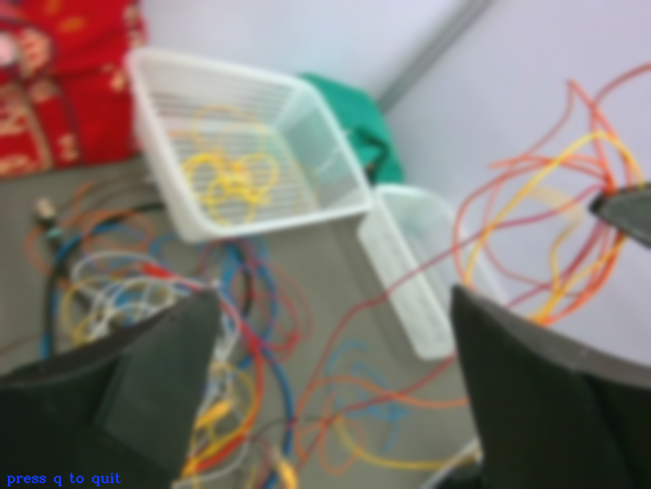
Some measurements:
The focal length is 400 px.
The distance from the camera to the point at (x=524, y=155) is 782 mm.
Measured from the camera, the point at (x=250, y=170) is 656 mm away.
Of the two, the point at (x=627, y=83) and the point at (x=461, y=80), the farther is the point at (x=461, y=80).
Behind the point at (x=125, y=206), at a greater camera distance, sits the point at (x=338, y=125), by 210 mm.
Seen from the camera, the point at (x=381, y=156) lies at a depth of 838 mm.
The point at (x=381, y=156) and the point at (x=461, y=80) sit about 247 mm from each other.
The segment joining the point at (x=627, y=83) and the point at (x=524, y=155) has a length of 193 mm.
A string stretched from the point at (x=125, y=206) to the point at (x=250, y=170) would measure 216 mm.
